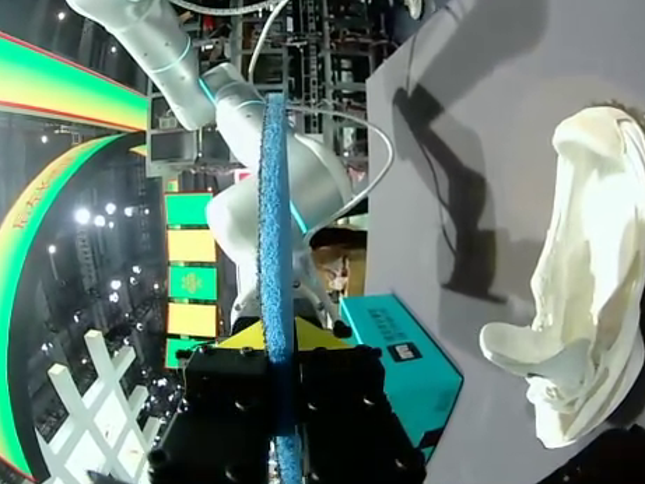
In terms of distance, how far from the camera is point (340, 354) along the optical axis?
0.286ft

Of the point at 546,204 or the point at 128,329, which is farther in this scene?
the point at 128,329

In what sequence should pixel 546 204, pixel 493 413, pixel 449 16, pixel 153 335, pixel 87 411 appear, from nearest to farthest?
pixel 546 204 < pixel 493 413 < pixel 449 16 < pixel 87 411 < pixel 153 335

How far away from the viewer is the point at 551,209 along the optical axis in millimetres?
249

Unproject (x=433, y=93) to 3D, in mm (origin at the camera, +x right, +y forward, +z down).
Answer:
(213, 475, -270)

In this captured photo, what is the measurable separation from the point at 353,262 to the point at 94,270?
17.002 feet

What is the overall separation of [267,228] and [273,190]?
0.01m

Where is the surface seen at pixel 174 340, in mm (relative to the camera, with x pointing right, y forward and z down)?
(-3764, 6722, 2662)

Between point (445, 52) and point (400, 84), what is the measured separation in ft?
0.70

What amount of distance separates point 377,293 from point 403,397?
1.670 ft

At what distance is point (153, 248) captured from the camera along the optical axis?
21.566 feet

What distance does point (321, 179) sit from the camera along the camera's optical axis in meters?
0.32

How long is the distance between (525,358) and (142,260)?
7.63m

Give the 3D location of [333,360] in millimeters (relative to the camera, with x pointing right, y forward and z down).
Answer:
(4, 84, 35)

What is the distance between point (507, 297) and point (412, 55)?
51.1cm

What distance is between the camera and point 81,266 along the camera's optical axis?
427.7 cm

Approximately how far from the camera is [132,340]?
5.64m

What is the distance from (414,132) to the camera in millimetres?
579

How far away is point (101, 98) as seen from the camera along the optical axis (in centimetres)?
389.2

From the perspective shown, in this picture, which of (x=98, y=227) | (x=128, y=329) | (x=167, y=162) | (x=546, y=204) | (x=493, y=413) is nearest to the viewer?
(x=546, y=204)

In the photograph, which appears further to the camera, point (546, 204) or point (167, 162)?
point (167, 162)

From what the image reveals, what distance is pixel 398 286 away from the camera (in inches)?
28.61

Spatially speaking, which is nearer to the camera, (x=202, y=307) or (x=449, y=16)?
(x=449, y=16)
